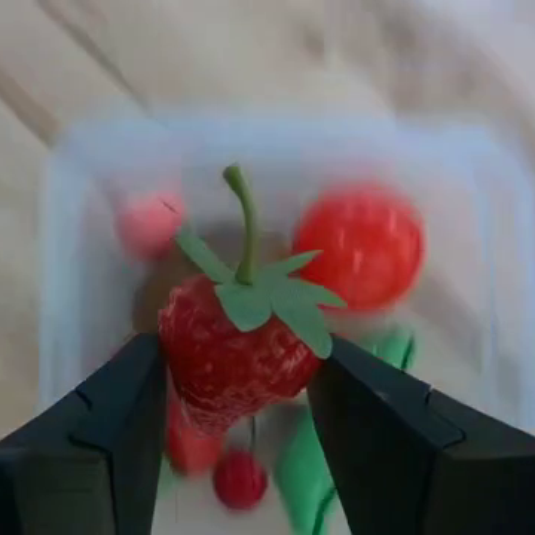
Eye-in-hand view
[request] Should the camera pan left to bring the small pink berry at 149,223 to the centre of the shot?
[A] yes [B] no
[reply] [A] yes
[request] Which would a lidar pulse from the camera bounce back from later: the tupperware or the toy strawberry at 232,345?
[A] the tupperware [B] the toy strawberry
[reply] [A] the tupperware
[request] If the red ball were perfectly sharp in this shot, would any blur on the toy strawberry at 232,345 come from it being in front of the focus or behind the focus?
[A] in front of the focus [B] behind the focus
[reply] [A] in front of the focus
